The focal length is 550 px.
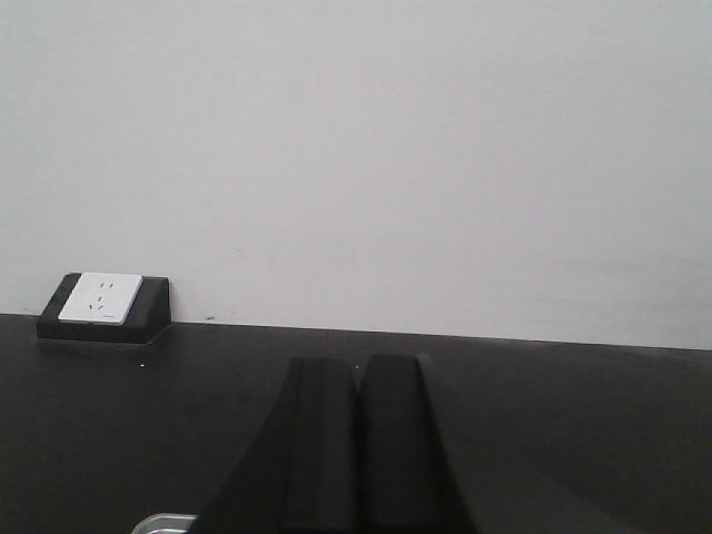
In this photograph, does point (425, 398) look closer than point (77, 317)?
Yes

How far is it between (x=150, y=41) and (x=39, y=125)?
201 millimetres

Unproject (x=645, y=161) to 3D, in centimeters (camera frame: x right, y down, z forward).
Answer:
(39.7, -12.0, 76.2)

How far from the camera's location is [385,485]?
80 mm

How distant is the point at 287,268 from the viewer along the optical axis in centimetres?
80.9

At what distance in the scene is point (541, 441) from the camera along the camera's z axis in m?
0.544

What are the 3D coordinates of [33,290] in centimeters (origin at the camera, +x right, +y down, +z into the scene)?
(-48.4, 6.3, 83.0)

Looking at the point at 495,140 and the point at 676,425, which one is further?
the point at 495,140

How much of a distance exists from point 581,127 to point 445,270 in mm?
270

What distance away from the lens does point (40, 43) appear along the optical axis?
766 millimetres

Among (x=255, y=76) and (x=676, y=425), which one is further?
(x=255, y=76)

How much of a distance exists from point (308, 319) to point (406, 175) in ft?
0.849

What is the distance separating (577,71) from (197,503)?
683mm

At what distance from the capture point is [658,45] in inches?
28.95

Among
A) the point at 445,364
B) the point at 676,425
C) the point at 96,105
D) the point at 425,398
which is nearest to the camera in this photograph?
the point at 425,398

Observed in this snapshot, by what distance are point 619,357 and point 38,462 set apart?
69.9cm

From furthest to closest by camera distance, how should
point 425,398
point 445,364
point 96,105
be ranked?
point 96,105, point 445,364, point 425,398

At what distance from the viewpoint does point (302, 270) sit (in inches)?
31.83

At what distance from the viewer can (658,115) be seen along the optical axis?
75.1cm

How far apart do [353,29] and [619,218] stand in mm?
453

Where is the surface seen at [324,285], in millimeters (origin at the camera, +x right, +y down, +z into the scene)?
(-48, 54, 812)

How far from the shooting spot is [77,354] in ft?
2.304

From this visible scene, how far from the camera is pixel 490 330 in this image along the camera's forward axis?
817 millimetres
